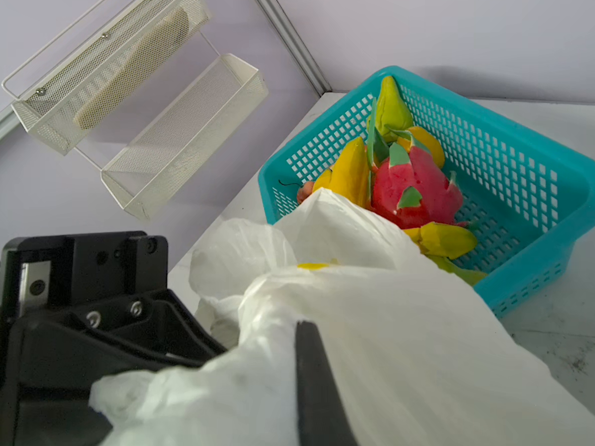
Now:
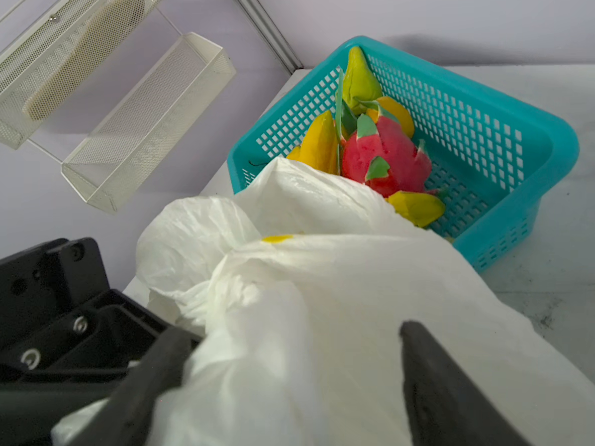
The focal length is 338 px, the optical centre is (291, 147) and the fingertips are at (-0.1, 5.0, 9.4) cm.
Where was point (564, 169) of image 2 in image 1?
out of view
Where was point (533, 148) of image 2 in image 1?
[569, 189]
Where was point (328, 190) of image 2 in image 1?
[362, 223]
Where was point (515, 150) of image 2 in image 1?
[549, 190]
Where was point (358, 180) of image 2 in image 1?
[389, 210]
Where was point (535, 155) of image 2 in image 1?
[571, 197]
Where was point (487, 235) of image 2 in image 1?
[518, 273]
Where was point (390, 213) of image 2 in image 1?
[415, 253]
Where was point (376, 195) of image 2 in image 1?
[403, 233]
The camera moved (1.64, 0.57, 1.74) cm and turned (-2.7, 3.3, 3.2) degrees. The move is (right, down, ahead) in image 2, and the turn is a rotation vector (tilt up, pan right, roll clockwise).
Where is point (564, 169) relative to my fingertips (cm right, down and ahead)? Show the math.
In image 1: out of view, so can't triangulate
Depth ≈ 21.3 cm
Right of the camera = (x - centre x) × depth / focal length = (564 - 291) × 21.3 / 338 = 17.2 cm
Down from the camera = (y - centre y) × depth / focal length = (169 - 147) × 21.3 / 338 = 1.4 cm
From the fingertips = (right, down, depth) - fingertips = (17.2, 1.4, 21.3) - (-0.1, 5.0, 9.4) = (17.3, -3.6, 11.9) cm
Would the fingertips close on that exact spot? no
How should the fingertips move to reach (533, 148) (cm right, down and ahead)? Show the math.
In image 1: (569, 189)
Lens distortion: small
With the camera's turn undone = (569, 189) rotated by (2.7, -3.3, -3.2) degrees = (538, 157)
Disparity in y = 157 - 148 = 9 px, too small to triangulate
Depth ≈ 25.5 cm
Right of the camera = (x - centre x) × depth / focal length = (533 - 291) × 25.5 / 338 = 18.3 cm
Down from the camera = (y - centre y) × depth / focal length = (148 - 147) × 25.5 / 338 = 0.1 cm
From the fingertips = (right, down, depth) - fingertips = (18.3, 0.1, 25.5) - (-0.1, 5.0, 9.4) = (18.4, -4.9, 16.1) cm
Would the fingertips close on that exact spot? no
